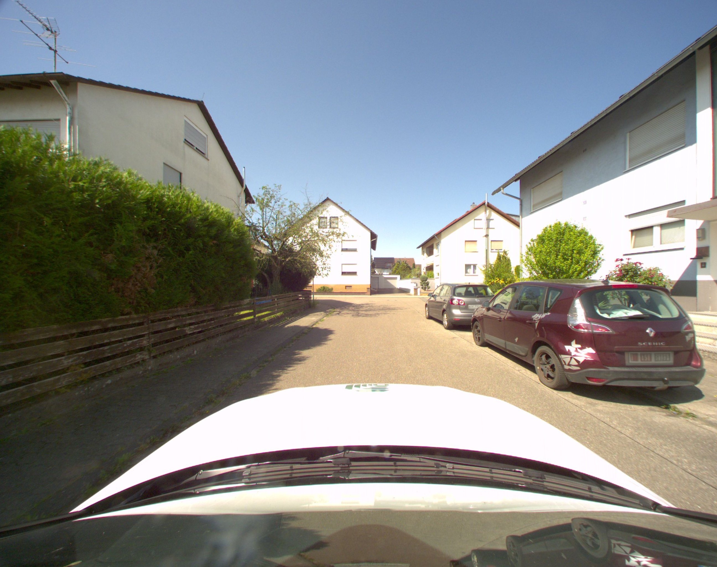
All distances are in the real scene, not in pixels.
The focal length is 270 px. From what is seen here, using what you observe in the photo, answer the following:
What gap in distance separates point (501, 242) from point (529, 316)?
3070cm

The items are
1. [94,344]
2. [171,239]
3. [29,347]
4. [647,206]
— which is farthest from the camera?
[647,206]

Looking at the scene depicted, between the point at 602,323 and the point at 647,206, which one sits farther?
the point at 647,206

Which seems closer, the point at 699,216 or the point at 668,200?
the point at 699,216

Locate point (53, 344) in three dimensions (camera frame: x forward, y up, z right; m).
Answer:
(3.63, -0.84, -4.19)

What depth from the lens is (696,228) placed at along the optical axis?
681cm

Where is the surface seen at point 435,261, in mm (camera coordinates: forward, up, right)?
(34716, 2569, 9360)

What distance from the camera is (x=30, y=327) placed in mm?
2972

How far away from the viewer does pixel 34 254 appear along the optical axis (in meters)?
2.81

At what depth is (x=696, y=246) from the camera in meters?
6.88

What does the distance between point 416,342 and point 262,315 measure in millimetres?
6446

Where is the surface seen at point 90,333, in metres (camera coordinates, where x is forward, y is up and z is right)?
(3.98, -0.75, -4.05)

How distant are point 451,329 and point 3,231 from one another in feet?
30.5

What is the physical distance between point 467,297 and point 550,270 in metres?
2.56

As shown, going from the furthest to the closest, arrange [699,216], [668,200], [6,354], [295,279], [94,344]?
[295,279]
[668,200]
[699,216]
[94,344]
[6,354]

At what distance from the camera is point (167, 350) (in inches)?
194

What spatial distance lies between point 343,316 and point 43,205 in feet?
33.3

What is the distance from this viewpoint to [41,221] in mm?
2947

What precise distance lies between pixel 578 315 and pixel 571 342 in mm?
421

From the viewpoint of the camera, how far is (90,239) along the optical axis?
349 cm

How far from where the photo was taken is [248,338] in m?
7.48

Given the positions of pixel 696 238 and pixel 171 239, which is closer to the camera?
pixel 171 239

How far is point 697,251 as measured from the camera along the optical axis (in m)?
6.83
